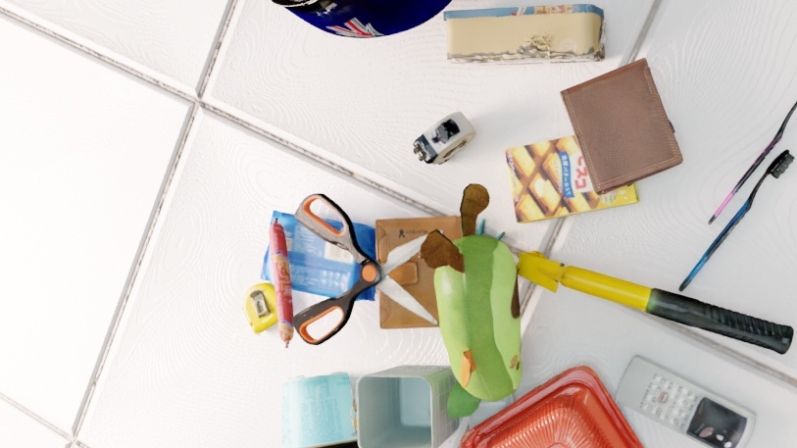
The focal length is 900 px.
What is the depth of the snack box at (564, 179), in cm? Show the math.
Opposite edges: (513, 209), (636, 186)
Physical size ~ 14.0 cm
Apparent size = sqrt((636 - 513)**2 + (209 - 186)**2) = 125 px
Depth = focal length * physical size / apparent size = 900 * 14.0 / 125 = 100.8 cm
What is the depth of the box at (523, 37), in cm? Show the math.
Opposite edges: (445, 35), (604, 32)
Physical size ~ 17.5 cm
Apparent size = sqrt((604 - 445)**2 + (35 - 32)**2) = 159 px
Depth = focal length * physical size / apparent size = 900 * 17.5 / 159 = 99.1 cm
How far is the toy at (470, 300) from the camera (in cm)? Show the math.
Opposite edges: (467, 185), (506, 398)
Physical size ~ 22.9 cm
Apparent size = sqrt((506 - 467)**2 + (398 - 185)**2) = 217 px
Depth = focal length * physical size / apparent size = 900 * 22.9 / 217 = 95.0 cm
